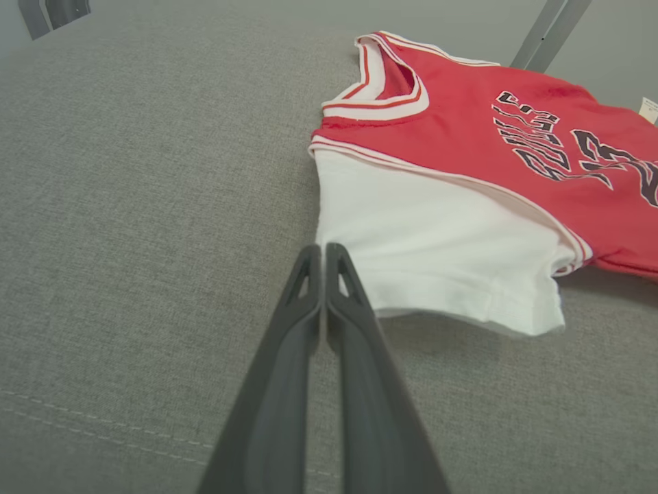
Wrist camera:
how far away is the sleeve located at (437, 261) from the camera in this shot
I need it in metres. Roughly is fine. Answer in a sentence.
The sleeve located at (437, 261) has a depth from the camera of 0.16 metres.
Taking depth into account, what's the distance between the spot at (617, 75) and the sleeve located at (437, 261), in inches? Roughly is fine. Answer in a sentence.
From the spot at (617, 75) to the sleeve located at (437, 261) it is 34 inches.
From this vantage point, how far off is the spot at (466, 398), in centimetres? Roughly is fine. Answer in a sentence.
Seen from the camera, the spot at (466, 398) lies at a depth of 17 centimetres.
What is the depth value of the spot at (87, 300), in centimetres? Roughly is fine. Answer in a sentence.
The spot at (87, 300) lies at roughly 16 centimetres from the camera.
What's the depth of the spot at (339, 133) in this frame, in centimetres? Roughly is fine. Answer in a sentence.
Looking through the camera, the spot at (339, 133) is about 24 centimetres away.
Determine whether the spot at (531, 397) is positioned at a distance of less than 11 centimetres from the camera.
No.
